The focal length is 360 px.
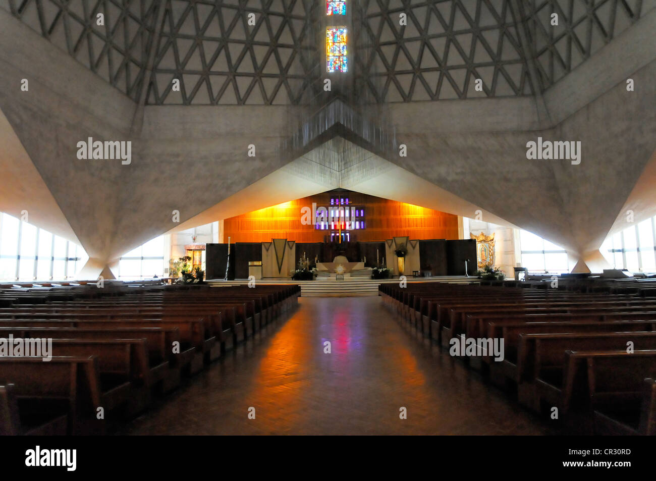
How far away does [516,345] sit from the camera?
289 cm

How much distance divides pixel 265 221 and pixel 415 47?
1429cm

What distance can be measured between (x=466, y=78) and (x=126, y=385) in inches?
640

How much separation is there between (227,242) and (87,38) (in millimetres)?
14363

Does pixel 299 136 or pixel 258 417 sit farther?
pixel 299 136

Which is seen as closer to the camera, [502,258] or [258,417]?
[258,417]

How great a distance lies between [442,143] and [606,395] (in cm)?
1381

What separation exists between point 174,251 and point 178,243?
588 mm

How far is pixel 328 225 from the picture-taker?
24.8 m

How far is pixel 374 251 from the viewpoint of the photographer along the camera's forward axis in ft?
78.2

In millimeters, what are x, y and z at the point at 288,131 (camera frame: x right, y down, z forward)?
(-1614, -4477, 14867)

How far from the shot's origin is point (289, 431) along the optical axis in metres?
2.15

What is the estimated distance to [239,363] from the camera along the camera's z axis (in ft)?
12.5

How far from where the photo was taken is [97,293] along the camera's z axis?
7.84 meters

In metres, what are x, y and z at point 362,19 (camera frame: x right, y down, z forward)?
(1.47, -9.42, 15.35)

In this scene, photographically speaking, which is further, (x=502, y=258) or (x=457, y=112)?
(x=502, y=258)

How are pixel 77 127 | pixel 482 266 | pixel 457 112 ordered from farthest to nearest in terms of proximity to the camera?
pixel 482 266 → pixel 457 112 → pixel 77 127

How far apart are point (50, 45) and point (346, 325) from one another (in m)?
11.7

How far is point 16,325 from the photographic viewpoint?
322 cm

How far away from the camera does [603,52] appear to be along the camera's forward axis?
36.2 feet

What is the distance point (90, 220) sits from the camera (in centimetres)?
1245

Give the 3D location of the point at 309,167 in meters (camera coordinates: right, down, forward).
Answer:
(-0.89, -3.41, 16.89)

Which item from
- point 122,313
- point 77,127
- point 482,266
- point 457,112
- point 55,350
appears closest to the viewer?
point 55,350
